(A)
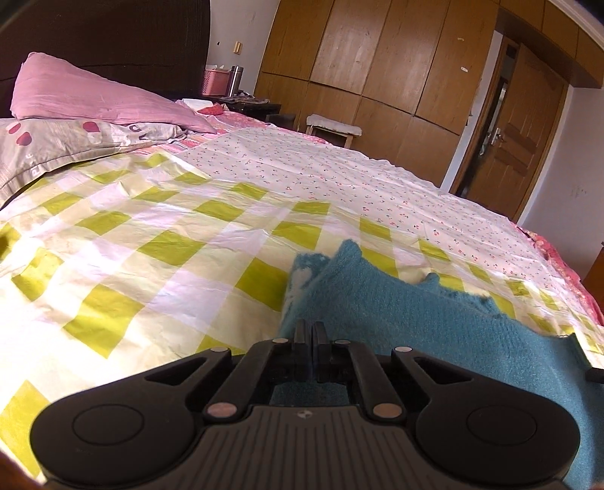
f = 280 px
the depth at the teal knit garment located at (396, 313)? Roughly 20.9 cm
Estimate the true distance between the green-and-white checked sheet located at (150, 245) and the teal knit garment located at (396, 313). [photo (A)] Roughly 24.1 cm
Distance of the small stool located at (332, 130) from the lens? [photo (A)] Roughly 171.4 cm
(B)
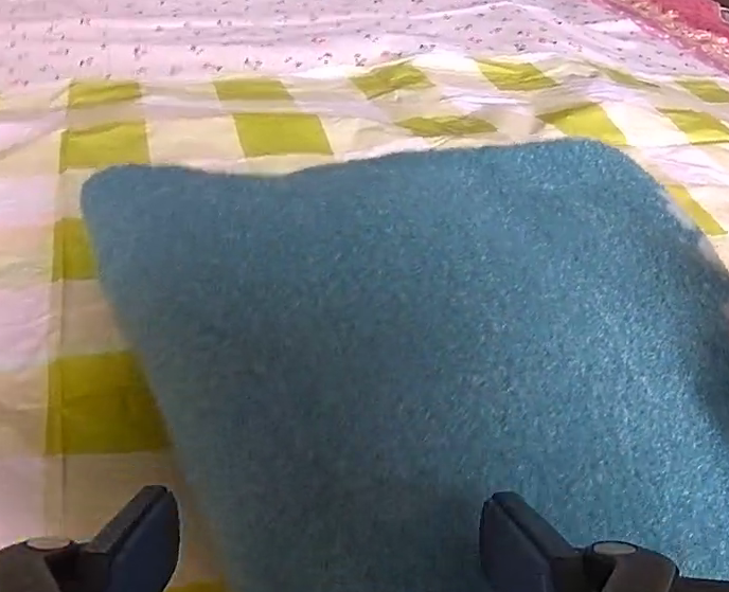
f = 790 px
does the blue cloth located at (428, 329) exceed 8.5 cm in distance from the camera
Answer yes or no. Yes
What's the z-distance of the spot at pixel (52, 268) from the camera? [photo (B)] Roughly 34.8 cm
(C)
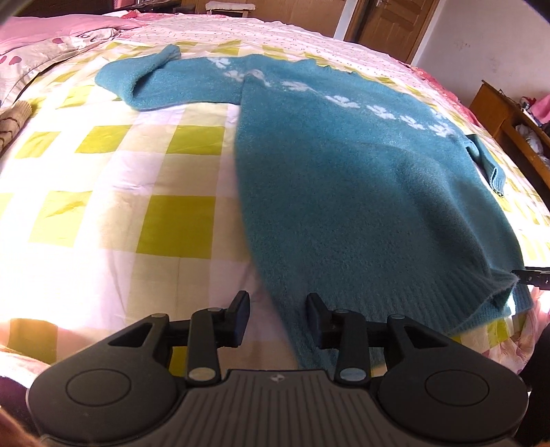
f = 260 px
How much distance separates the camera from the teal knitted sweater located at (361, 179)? Roughly 23.6 cm
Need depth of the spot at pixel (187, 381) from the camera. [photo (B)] Roughly 19.8 cm
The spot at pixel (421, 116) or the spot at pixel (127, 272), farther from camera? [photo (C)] The spot at pixel (421, 116)
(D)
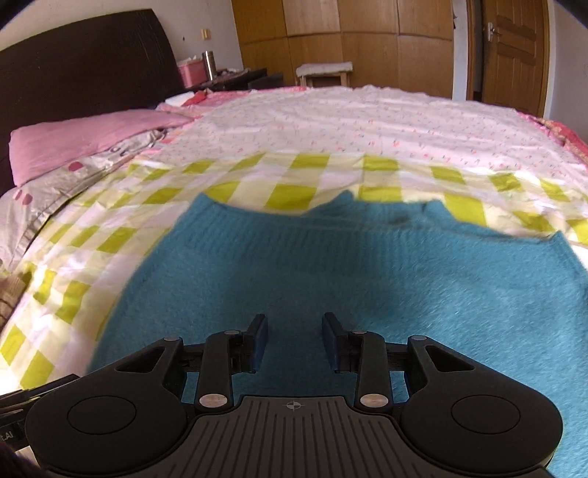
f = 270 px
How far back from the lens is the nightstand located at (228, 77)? Roughly 121.6 cm
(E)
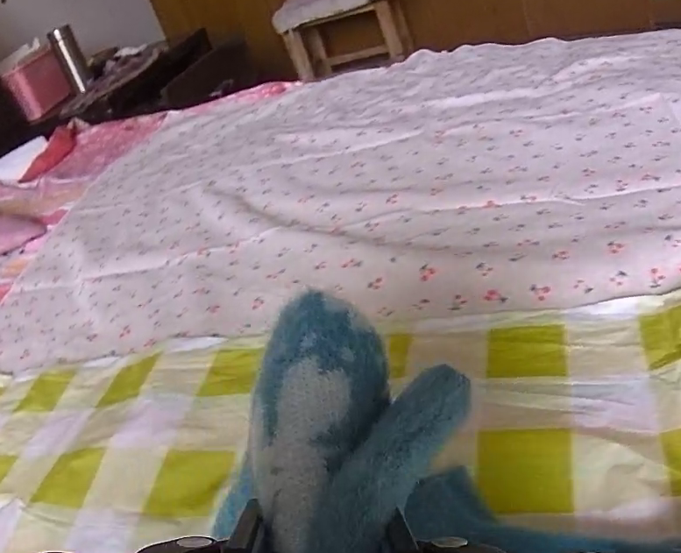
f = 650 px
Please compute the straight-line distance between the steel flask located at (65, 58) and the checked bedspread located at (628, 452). Roughly 152.6 cm
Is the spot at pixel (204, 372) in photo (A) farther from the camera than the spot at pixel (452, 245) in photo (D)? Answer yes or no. No
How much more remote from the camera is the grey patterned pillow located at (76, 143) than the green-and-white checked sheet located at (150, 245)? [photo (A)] Roughly 9.6 cm
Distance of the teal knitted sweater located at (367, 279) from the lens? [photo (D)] Roughly 18.4 cm
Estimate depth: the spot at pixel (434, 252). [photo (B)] Roughly 23.6 cm
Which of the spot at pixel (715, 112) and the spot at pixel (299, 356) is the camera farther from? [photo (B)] The spot at pixel (715, 112)
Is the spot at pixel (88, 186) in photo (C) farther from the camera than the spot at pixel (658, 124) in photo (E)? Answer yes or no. No
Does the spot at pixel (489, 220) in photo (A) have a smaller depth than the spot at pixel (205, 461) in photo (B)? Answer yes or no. No
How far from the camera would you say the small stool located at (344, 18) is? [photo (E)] Roughly 183.3 cm
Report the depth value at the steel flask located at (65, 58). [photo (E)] Roughly 144.3 cm
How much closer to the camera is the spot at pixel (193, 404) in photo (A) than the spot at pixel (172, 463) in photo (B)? 19.3 cm
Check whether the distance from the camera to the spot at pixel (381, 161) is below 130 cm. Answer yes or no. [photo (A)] Yes
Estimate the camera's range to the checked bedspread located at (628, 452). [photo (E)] Roughly 33.2 cm
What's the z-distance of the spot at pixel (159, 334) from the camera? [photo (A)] Roughly 17.9 cm
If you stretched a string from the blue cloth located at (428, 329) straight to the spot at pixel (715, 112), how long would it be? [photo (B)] Roughly 54.5 cm
